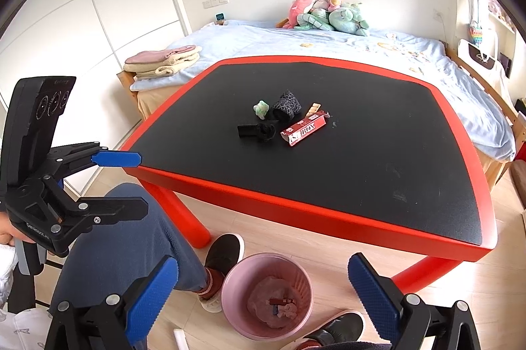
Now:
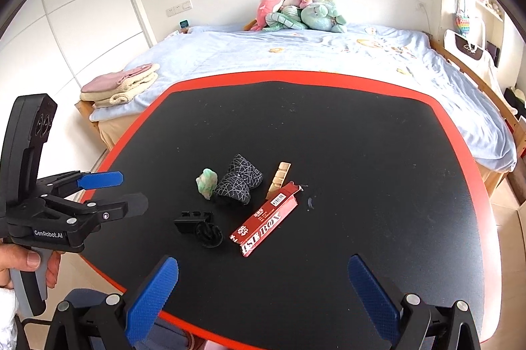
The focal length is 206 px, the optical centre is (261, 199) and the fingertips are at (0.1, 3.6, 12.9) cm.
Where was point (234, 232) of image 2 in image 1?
[283, 130]
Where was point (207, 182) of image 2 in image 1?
[262, 108]
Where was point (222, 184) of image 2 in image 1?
[277, 103]
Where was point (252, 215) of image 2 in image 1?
[295, 123]
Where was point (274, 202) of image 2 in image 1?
[311, 118]
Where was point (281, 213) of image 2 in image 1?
[315, 125]
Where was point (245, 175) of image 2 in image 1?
[291, 102]
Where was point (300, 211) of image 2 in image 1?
[328, 127]
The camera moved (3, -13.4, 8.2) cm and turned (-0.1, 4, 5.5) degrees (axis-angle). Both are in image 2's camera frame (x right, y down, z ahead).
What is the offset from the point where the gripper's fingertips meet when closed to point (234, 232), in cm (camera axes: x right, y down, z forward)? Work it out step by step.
In image 1: (283, 130)
Lens distortion: small
Without the rotation = (283, 130) rotated by (0.1, -4, -5.5) degrees = (262, 129)
Shift in y = 129 − 232 = -103 px
Pixels from centre = 129 − 199 = -70 px
Depth = (focal length × move down − pixels from centre × move ahead) ÷ shift = (206 × (-13.4) − (-70) × 8.2) ÷ (-103) = (-2760.4 − (-574)) ÷ (-103) = -2186.4 ÷ (-103) = 21.2 cm
Right of the camera = (x − centre x) × depth ÷ focal length = (234 − 261) × 21.2 ÷ 206 = -2.8 cm
Down from the camera = (y − centre y) × depth ÷ focal length = (232 − 199) × 21.2 ÷ 206 = 3.4 cm
Offset = (right, down, depth) − fingertips = (-2.8, 3.4, 21.2) − (0.1, 3.6, 12.9) = (-2.9, -0.2, 8.3) cm
Between the fingers? no
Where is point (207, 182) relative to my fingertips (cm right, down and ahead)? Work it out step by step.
In image 1: (262, 108)
Lens distortion: too large to triangulate
Estimated depth ≈ 24.3 cm
Right of the camera = (x − centre x) × depth ÷ focal length = (207 − 261) × 24.3 ÷ 206 = -6.4 cm
Down from the camera = (y − centre y) × depth ÷ focal length = (182 − 199) × 24.3 ÷ 206 = -2.0 cm
Offset = (right, down, depth) − fingertips = (-6.4, -2.0, 24.3) − (0.1, 3.6, 12.9) = (-6.5, -5.6, 11.4) cm
Between the fingers? no
